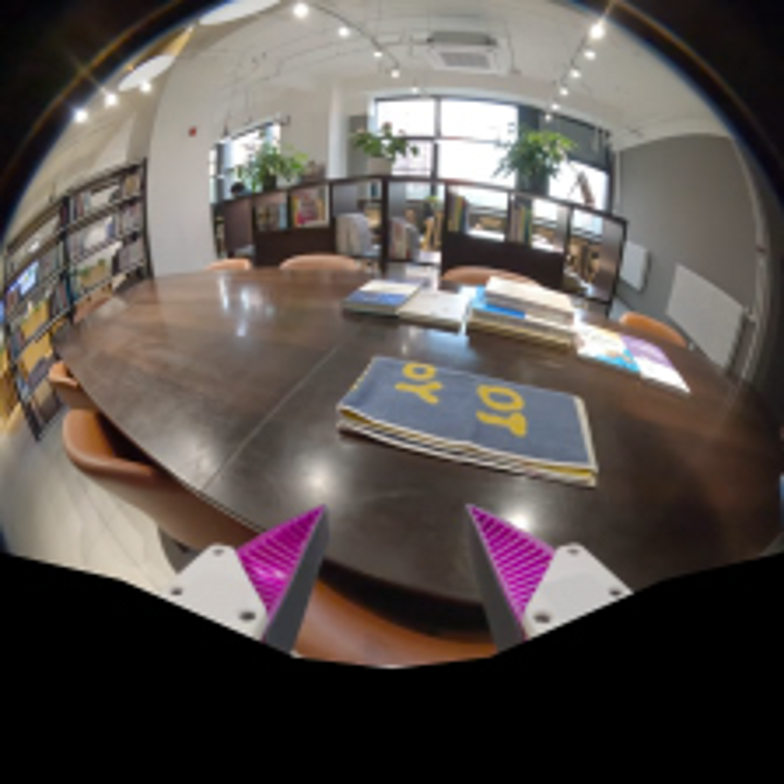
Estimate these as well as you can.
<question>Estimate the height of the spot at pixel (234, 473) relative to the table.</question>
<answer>It's 0.0 centimetres up.</answer>
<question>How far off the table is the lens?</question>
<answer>The camera is at 28.9 centimetres.</answer>
